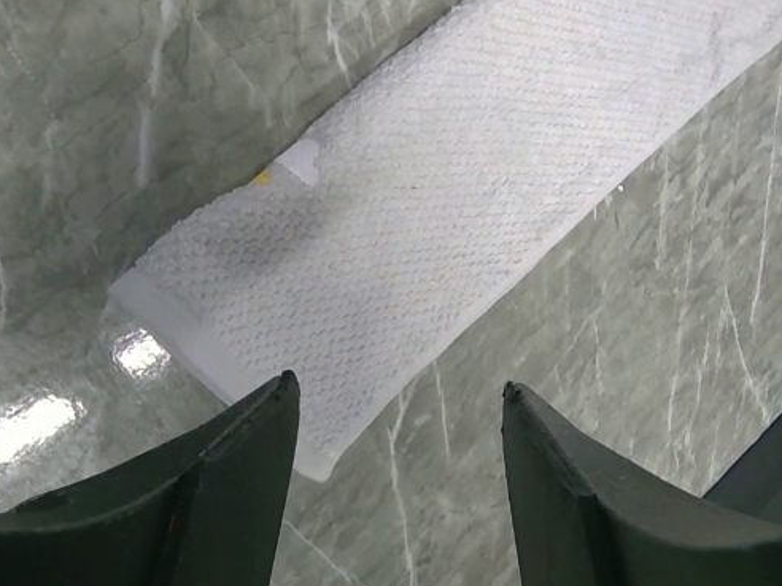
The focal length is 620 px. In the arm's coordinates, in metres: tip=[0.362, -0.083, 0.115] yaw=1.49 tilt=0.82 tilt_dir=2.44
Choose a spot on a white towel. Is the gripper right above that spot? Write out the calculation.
White towel: at (469, 153)
Where the gripper would land: (268, 312)
Gap right in the picture ≈ 0.092 m
Gap up in the picture ≈ 0.059 m
Picture right, in the arm's axes = (cos(yaw), sin(yaw)) = (cos(1.49), sin(1.49)) = (0.081, 0.997)
Picture up, in the arm's axes = (-sin(yaw), cos(yaw)) = (-0.997, 0.081)
Move = gap right * picture right + gap up * picture up = 0.092 * (0.081, 0.997) + 0.059 * (-0.997, 0.081) = (-0.051, 0.097) m
Goal = tip + move = (0.362, -0.083) + (-0.051, 0.097) = (0.311, 0.014) m
Distance to move = sqrt((-0.051)^2 + 0.097^2) = 0.110 m
Lined up (within 0.02 m)? 0.110 >= 0.02, so no
